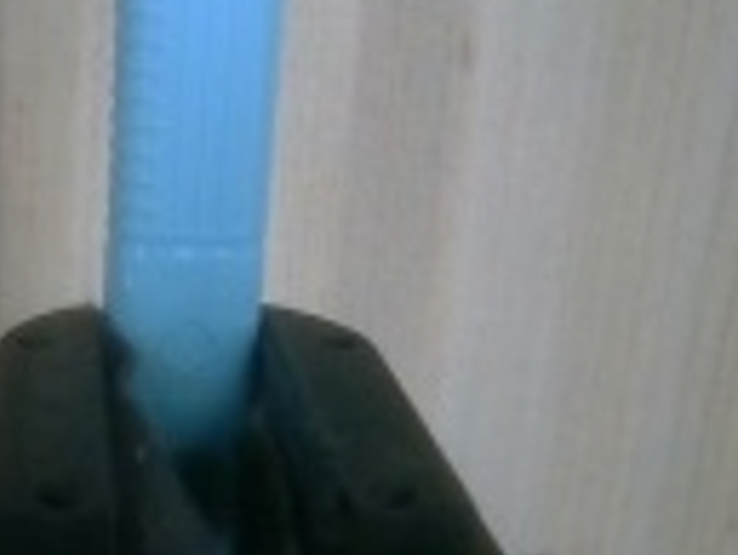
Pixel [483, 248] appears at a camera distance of 17.7 cm.
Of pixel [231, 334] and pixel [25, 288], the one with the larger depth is pixel [25, 288].
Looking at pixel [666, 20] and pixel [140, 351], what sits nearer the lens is pixel [140, 351].
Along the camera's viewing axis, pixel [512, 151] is 17.5 cm out.
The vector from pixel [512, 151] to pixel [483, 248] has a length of 1.3 cm.
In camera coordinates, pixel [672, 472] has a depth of 19.3 cm.
